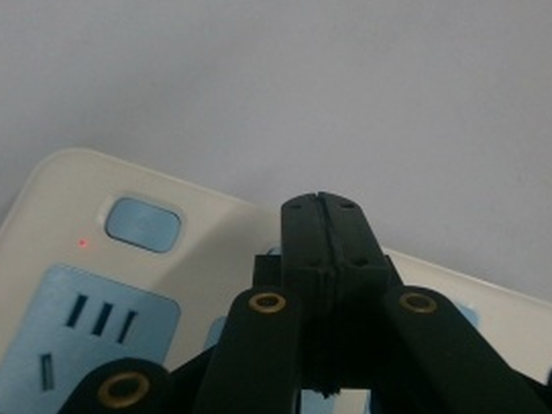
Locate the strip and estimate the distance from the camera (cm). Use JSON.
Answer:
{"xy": [49, 264], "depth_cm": 10.8}

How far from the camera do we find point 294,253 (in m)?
0.082

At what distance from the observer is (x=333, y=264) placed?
0.262 feet

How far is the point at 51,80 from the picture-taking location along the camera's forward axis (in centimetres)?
15.5

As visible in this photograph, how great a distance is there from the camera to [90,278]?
0.109 m

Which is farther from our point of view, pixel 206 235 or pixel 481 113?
pixel 481 113

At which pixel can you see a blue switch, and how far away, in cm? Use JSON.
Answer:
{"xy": [143, 225], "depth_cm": 11.6}

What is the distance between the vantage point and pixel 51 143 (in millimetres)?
148

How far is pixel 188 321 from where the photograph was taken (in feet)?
0.360

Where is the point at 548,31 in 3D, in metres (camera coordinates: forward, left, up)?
(0.204, -0.128, 0.082)

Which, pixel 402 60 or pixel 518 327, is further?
pixel 402 60

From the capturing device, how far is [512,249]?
0.164 metres

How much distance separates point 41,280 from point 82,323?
1.5 centimetres

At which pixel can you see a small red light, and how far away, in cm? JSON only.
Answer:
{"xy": [82, 243], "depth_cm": 11.1}

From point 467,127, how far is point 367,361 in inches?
5.12

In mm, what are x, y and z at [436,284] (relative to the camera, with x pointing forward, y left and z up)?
(125, -45, -22)

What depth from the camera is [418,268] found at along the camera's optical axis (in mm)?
126

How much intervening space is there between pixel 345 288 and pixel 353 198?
8.5 cm

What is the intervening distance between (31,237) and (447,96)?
0.159 metres

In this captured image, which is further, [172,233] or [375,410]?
[172,233]
